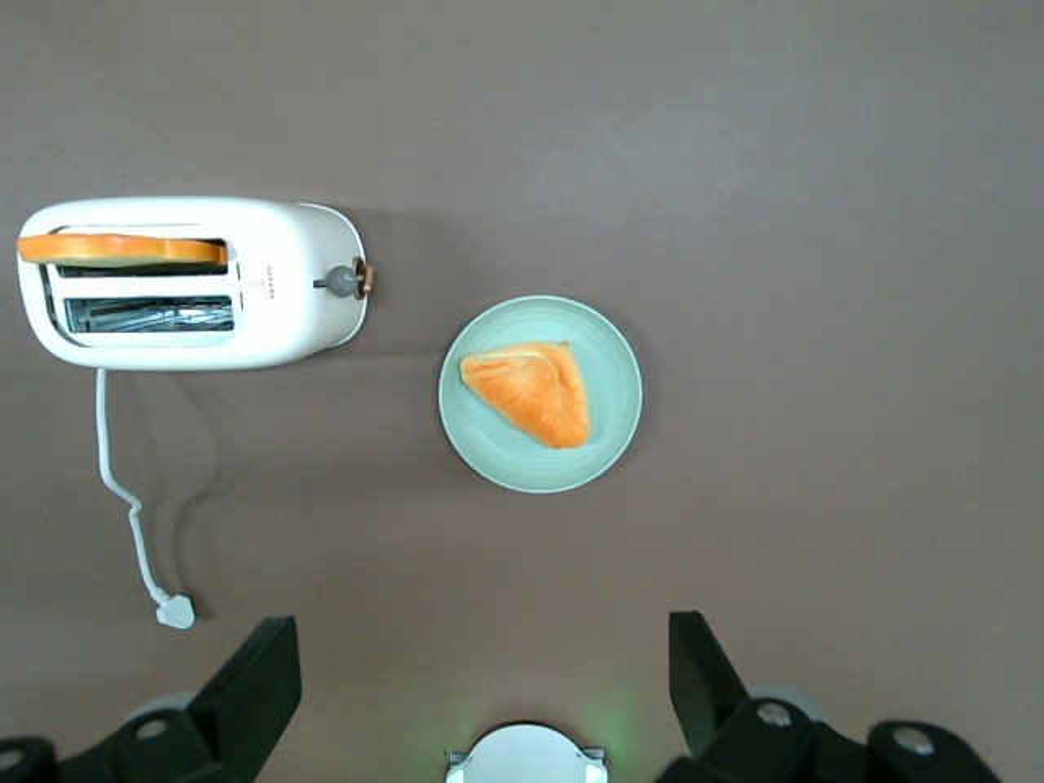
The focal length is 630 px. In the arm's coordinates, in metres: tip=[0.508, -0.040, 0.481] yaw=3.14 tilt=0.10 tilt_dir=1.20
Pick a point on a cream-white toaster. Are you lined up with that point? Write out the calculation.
Cream-white toaster: pixel (284, 292)
Spot straight below the gripper: (537, 342)
Gap right in the image ~ -0.181 m
Gap up in the image ~ 0.061 m
Image right, in the arm's axes = (cos(yaw), sin(yaw)) = (cos(3.14), sin(3.14)) = (-1.000, 0.002)
Image up, in the arm's axes = (-sin(yaw), cos(yaw)) = (-0.002, -1.000)
Move = gap right * image right + gap up * image up = -0.181 * (-1.000, 0.002) + 0.061 * (-0.002, -1.000) = (0.181, -0.061) m
New position = tip + move = (0.508, -0.040) + (0.181, -0.061) = (0.689, -0.101) m
Length of the move = sqrt(0.181**2 + (-0.061)**2) = 0.191 m
Lined up (within 0.02 m)? 0.191 >= 0.02, so no
